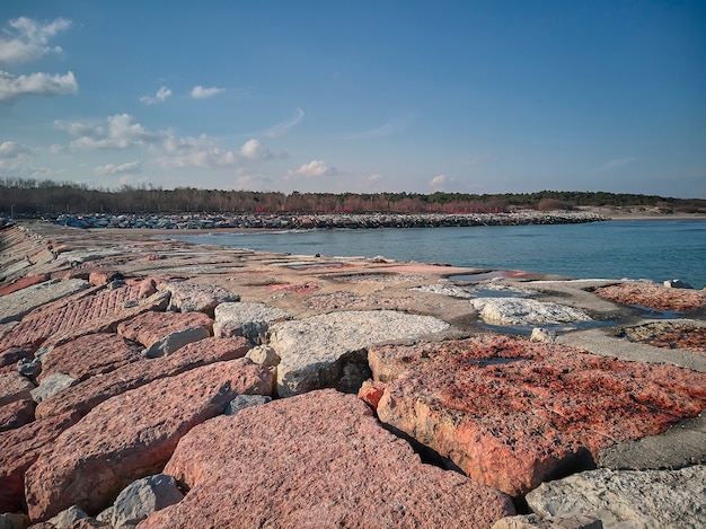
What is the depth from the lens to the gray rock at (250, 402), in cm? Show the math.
Edge pixels: (224, 413), (271, 397)
Actual size across the line of sight ≈ 19.1 cm
Size in the image = √((271 − 224)² + (413 − 397)²) = 50 px
Focal length ≈ 450 px
Depth = focal length × actual size / size in the image = 450 × 19.1 / 50 = 171.9 cm
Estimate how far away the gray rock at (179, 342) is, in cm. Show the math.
Edge pixels: (144, 355), (205, 328)
Actual size across the line of sight ≈ 36.9 cm
Size in the image = √((205 − 144)² + (355 − 328)²) = 67 px
Depth = focal length × actual size / size in the image = 450 × 36.9 / 67 = 247.8 cm
